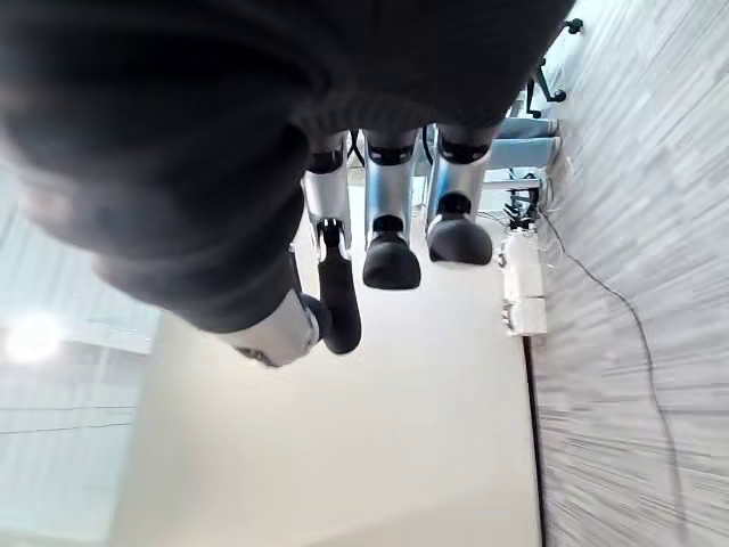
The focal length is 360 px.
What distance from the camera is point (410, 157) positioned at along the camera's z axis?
0.14 meters

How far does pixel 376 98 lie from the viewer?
0.07 m

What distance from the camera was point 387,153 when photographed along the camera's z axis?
0.14 meters

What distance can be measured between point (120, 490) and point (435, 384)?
3.999 ft

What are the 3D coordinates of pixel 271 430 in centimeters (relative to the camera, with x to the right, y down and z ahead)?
(-27.8, 51.2, 132.4)

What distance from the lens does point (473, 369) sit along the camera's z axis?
1365mm

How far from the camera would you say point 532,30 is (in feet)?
0.20

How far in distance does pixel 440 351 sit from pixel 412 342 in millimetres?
109

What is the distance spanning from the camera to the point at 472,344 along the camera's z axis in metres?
1.40

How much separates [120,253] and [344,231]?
99mm

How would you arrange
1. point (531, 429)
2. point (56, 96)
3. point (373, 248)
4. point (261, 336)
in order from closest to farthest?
point (56, 96)
point (261, 336)
point (373, 248)
point (531, 429)

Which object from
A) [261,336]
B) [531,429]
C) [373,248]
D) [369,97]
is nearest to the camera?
[369,97]

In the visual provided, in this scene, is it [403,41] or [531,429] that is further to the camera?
[531,429]

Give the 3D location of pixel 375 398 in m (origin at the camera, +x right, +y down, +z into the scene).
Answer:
(0.104, 0.400, 1.339)

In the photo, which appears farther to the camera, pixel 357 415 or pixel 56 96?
pixel 357 415

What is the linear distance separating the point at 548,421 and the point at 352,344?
54.59 inches

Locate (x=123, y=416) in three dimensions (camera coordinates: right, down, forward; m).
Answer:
(-0.878, 0.493, 1.416)

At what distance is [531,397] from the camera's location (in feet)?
4.32

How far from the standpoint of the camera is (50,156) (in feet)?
0.17

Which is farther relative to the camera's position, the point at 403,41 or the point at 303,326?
the point at 303,326

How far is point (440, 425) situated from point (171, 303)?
136.2cm

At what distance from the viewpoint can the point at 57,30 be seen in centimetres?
4.1
